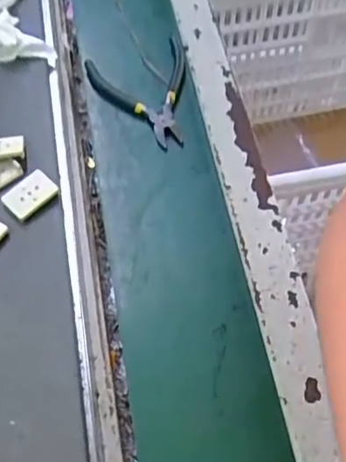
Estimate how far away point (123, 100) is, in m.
0.504
